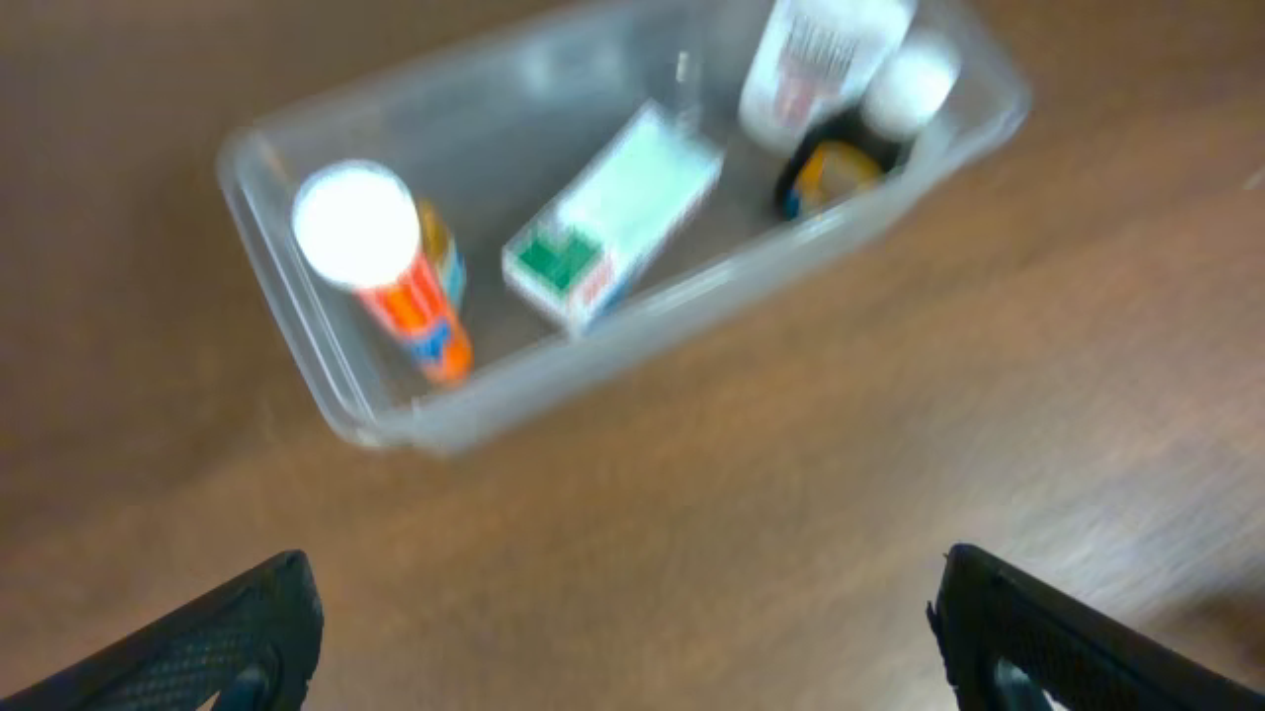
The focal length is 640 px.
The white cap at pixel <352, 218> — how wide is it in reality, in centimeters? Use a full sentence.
The true width of the white cap at pixel <352, 218> is 3.5 cm.
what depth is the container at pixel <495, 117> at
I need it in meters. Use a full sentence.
From where the picture was taken, the container at pixel <495, 117> is about 0.295 m away.
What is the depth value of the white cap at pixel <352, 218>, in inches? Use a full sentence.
The z-distance from the camera to the white cap at pixel <352, 218> is 7.6 in.
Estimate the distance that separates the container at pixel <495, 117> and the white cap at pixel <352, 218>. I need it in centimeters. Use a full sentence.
The estimated distance from the white cap at pixel <352, 218> to the container at pixel <495, 117> is 12.5 cm.
